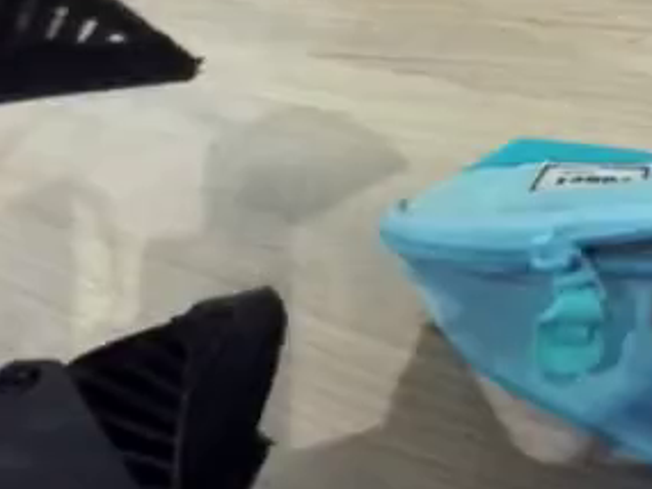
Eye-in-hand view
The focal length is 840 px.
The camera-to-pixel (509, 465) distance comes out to 26.8 cm.
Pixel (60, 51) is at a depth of 20.6 cm.
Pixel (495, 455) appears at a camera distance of 27.1 cm.
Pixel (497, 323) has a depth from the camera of 22.4 cm.
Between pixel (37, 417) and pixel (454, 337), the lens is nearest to pixel (37, 417).
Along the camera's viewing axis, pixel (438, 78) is 31.4 cm out.
